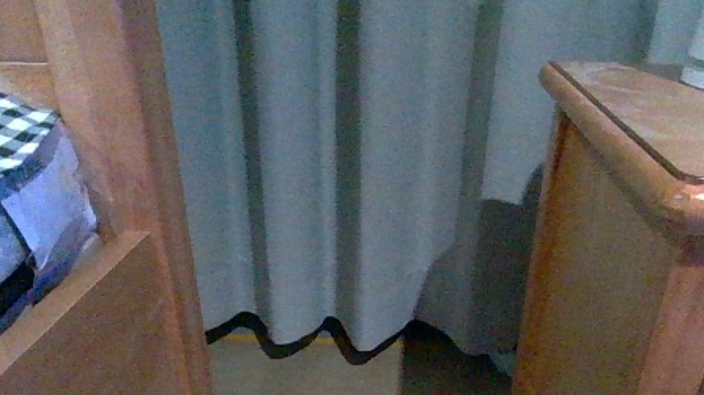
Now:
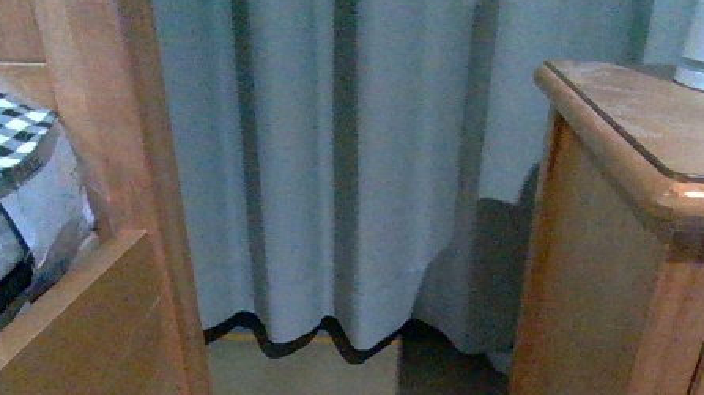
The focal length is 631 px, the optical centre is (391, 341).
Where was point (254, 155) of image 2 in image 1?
[256, 155]
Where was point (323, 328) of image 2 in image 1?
[325, 328]
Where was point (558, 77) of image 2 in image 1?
[563, 78]
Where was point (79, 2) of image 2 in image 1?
[82, 1]
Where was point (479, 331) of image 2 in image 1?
[482, 332]
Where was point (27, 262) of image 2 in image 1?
[29, 264]
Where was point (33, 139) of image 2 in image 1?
[35, 140]
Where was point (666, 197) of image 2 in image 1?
[678, 199]
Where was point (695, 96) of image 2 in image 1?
[702, 97]
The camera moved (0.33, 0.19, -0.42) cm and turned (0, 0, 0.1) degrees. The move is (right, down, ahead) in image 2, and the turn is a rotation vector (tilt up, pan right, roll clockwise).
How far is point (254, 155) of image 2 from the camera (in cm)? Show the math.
Same point in image 1: (256, 155)
Lens distortion: small
With the camera's turn undone = (256, 155) rotated by (0, 0, -0.1) degrees = (256, 155)
Shift in x = 256 - 254 = 2 px, too small to triangulate
Depth ≈ 88.1 cm
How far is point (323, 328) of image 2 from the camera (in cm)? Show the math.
Same point in image 1: (325, 328)
Lens distortion: small
With the camera's turn undone = (325, 328) rotated by (0, 0, -0.1) degrees = (325, 328)
Shift in x = 325 - 323 = 2 px, too small to triangulate
Depth ≈ 110.3 cm
